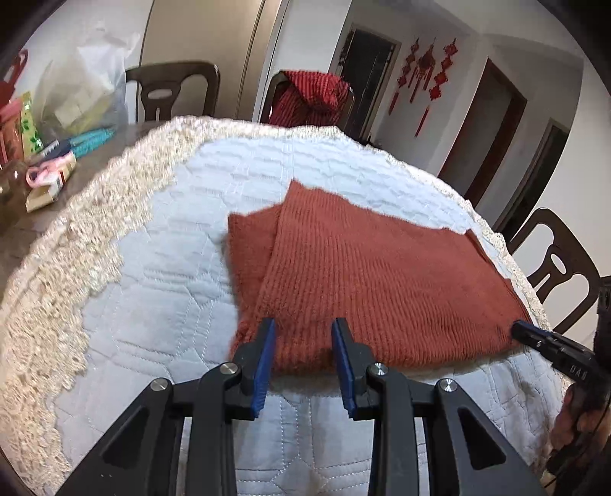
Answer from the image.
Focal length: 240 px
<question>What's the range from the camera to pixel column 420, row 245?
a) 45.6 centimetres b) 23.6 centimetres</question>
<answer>b</answer>
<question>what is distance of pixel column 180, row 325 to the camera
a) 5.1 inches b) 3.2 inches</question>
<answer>a</answer>
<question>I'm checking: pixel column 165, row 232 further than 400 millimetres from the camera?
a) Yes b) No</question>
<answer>b</answer>
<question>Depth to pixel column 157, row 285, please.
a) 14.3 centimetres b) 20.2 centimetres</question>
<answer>a</answer>
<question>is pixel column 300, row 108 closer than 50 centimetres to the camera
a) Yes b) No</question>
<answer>b</answer>
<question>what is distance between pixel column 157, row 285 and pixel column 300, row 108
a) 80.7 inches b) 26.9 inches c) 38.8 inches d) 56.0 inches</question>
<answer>c</answer>
